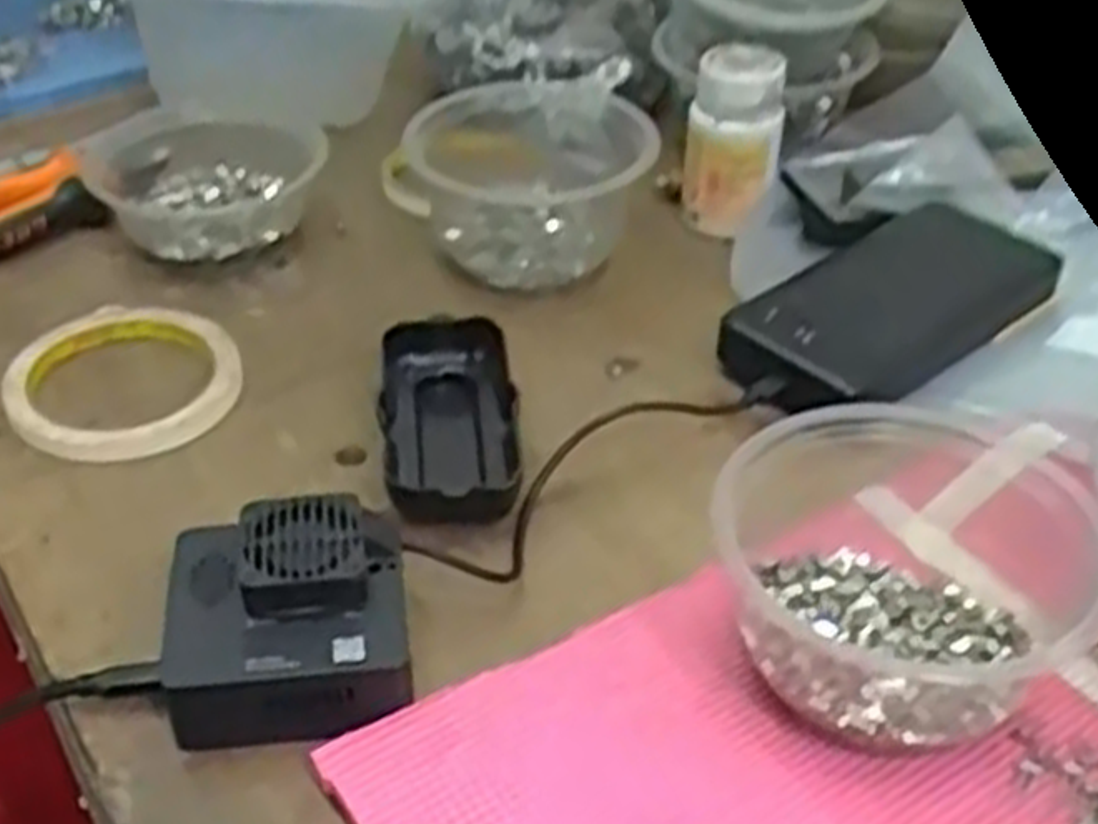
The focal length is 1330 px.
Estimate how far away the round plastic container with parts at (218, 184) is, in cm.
66.7
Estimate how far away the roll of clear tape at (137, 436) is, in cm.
57.0
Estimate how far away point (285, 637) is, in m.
0.414
